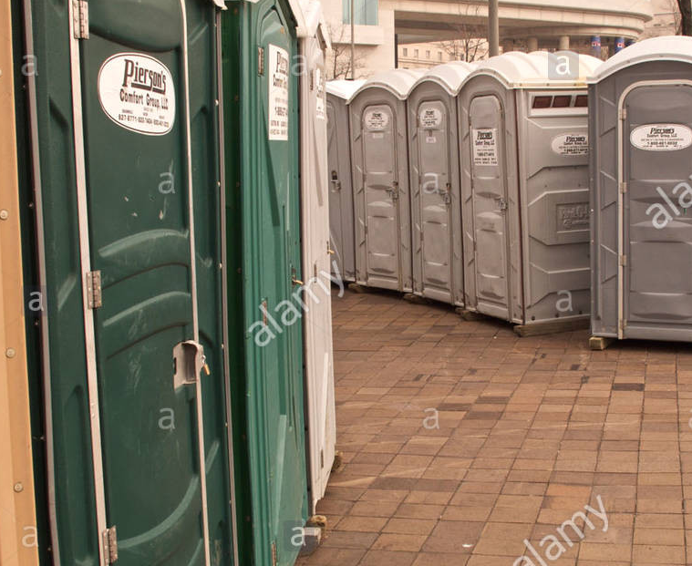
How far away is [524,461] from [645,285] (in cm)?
318

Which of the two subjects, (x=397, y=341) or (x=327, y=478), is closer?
(x=327, y=478)

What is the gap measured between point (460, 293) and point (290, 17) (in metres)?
6.88

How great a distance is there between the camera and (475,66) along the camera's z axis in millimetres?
11078

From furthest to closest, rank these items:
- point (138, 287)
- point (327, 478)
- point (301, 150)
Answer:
point (327, 478), point (301, 150), point (138, 287)

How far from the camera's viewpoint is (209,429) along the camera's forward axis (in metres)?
3.87

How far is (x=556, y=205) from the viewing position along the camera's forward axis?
33.8ft

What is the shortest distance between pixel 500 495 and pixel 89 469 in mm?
3515

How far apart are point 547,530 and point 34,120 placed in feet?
11.9

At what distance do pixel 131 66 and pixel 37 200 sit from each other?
566 mm

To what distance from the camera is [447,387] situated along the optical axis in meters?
8.78

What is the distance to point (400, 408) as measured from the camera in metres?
8.22

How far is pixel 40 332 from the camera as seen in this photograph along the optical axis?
2.87 meters

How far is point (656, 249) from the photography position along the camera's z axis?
30.4ft

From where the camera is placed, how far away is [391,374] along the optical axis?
937 centimetres

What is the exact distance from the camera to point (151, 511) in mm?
3362

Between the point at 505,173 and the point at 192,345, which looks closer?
the point at 192,345

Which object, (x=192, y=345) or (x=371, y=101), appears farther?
(x=371, y=101)

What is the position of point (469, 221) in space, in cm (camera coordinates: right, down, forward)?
(119, -60, 1117)

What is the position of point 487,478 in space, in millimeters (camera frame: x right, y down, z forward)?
(800, 1105, 6486)

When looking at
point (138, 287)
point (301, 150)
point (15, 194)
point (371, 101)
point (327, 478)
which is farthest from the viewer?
point (371, 101)

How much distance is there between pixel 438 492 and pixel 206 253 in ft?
9.45

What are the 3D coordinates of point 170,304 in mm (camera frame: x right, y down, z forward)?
(-517, 66, 3467)
